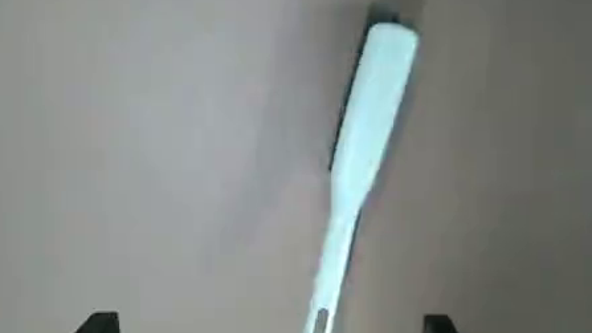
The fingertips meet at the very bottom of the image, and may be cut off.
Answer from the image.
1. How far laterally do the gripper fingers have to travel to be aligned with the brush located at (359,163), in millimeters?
53 mm to the right
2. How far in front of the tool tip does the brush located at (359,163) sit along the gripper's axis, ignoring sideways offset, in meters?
0.289 m
